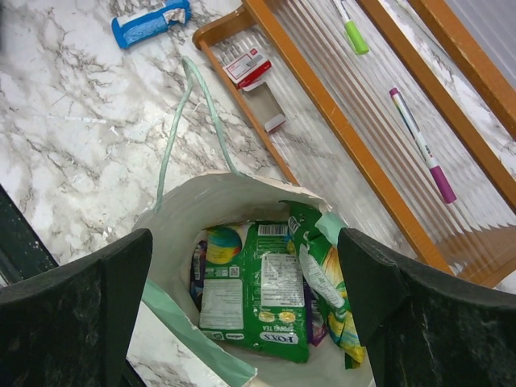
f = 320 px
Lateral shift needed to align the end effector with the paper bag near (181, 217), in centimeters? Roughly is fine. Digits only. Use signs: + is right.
-7
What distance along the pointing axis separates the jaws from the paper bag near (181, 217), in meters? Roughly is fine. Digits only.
0.10
